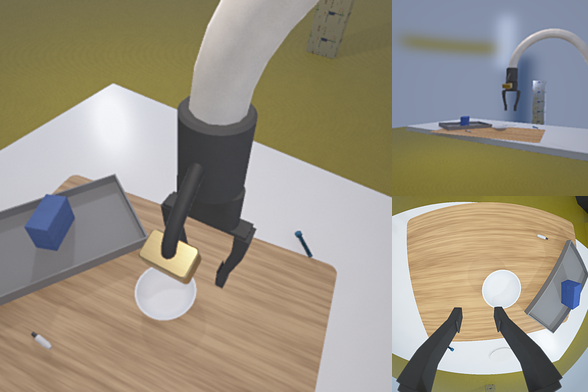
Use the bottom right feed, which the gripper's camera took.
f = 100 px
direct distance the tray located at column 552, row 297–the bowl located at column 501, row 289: 17.8 cm.
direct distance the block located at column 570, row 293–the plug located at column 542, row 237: 18.1 cm.
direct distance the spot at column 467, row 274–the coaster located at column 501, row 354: 30.7 cm.
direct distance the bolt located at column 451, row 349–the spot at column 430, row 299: 18.4 cm.
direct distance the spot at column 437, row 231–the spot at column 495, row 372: 58.2 cm.
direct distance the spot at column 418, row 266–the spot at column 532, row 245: 30.3 cm.
